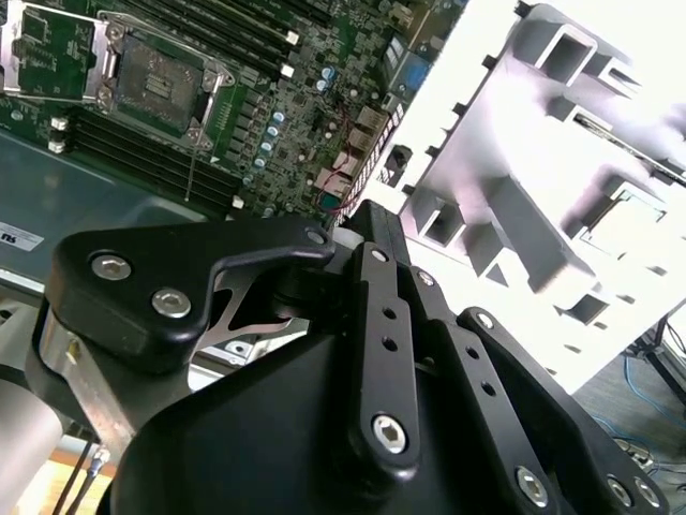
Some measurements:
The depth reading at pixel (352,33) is 29.9 cm.
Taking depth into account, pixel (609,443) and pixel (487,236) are 31.4 cm apart.
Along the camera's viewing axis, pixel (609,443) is 8.6 cm out.
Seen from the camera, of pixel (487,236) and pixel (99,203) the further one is pixel (487,236).
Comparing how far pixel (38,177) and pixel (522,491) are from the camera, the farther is pixel (38,177).
